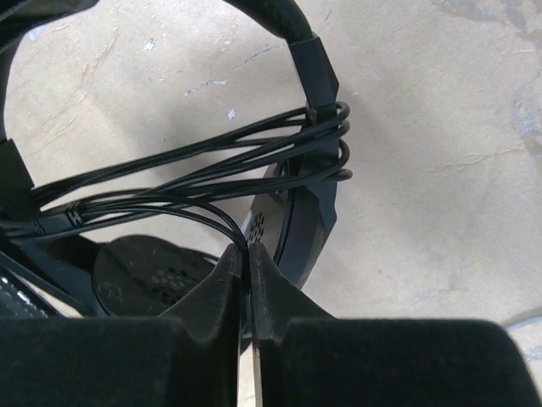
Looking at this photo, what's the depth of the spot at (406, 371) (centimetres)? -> ~3.2 cm
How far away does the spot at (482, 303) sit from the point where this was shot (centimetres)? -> ~27.5 cm
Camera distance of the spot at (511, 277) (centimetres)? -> ~26.7 cm
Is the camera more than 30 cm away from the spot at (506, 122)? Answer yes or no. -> no
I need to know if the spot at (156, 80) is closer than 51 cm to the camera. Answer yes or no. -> yes
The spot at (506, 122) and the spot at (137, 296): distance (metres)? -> ~0.237 m
